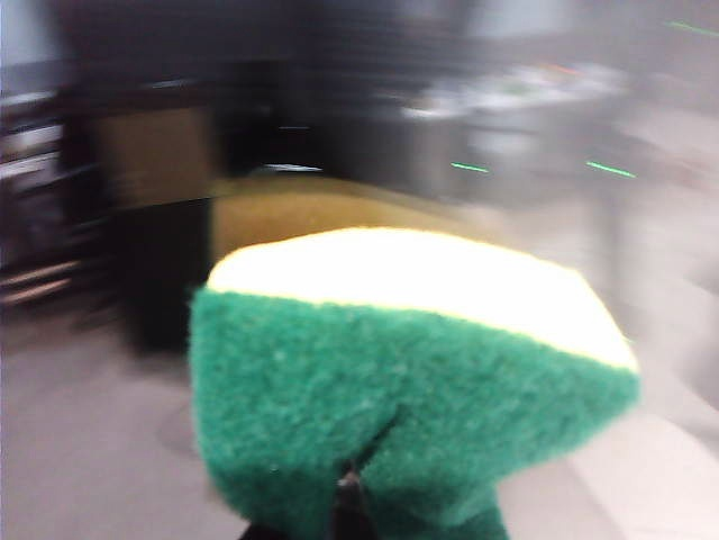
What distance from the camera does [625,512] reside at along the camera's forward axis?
0.73 meters

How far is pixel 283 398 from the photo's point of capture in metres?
0.08

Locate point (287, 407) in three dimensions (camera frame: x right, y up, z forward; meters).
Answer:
(-0.014, -0.022, 0.084)

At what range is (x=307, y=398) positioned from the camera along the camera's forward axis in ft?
0.28

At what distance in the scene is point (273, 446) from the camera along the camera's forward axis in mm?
85

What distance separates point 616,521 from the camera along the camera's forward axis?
28.11 inches

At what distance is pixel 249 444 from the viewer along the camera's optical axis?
3.34 inches

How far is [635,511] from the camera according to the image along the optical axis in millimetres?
724

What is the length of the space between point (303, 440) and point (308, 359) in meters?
0.01

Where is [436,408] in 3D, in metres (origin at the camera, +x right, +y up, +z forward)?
(0.012, -0.025, 0.091)

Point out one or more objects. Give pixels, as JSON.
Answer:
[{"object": "sponge", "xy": [410, 377]}]

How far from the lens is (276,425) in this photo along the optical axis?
0.08 meters

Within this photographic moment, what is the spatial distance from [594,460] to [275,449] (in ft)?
2.81

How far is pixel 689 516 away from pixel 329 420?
833mm
